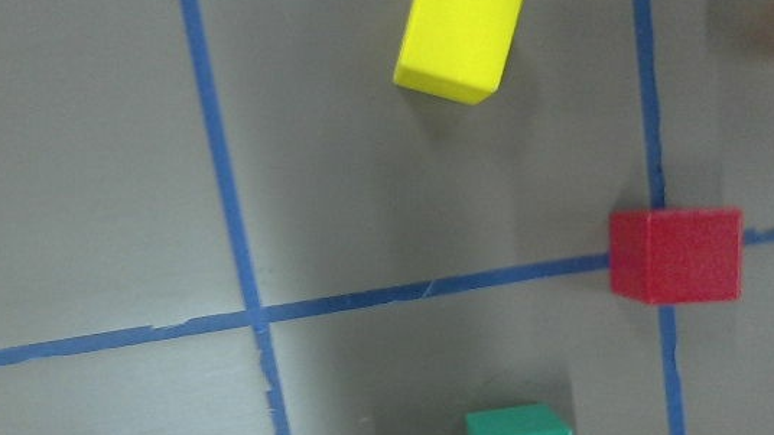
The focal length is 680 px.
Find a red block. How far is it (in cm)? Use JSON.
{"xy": [670, 256], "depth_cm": 34.4}
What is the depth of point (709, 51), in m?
0.37
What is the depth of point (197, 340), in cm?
39.9
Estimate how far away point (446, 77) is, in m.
0.33
